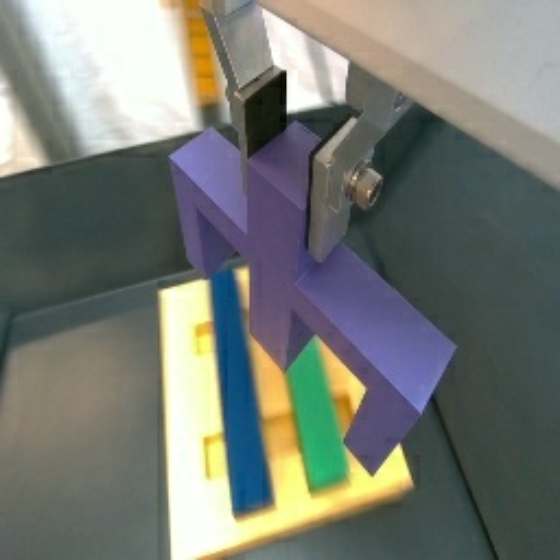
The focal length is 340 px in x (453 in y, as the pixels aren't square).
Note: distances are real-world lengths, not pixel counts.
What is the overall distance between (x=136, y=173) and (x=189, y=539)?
0.997 ft

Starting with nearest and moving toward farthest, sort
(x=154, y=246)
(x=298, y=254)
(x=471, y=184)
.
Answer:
(x=298, y=254) < (x=471, y=184) < (x=154, y=246)

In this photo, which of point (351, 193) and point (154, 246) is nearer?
point (351, 193)

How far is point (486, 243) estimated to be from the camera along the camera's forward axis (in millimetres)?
393

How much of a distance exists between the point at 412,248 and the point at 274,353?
32.6 cm

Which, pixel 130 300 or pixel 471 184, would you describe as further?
pixel 130 300

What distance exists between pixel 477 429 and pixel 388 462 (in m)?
0.11

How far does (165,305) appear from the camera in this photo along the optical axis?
0.42 meters

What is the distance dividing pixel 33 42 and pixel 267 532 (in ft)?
1.68

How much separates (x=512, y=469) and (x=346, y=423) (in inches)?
6.55

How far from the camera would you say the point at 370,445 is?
168 millimetres

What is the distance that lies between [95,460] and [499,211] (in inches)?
20.28

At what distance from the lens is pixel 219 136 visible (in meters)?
0.20

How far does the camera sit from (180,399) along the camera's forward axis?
1.209 feet

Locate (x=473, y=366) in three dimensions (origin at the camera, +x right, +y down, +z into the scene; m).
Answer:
(0.224, 0.073, 0.381)

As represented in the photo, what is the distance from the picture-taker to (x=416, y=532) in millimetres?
355

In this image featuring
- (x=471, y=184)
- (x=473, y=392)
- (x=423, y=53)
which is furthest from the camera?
(x=471, y=184)

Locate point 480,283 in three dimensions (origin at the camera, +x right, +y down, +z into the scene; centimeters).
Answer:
(23.8, 0.3, 39.0)

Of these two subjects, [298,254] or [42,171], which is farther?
[42,171]

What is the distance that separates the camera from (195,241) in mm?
217

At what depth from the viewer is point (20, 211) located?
1.314 ft

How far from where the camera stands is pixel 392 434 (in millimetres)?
149

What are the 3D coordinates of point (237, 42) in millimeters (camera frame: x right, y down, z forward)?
(-13, -63, 120)
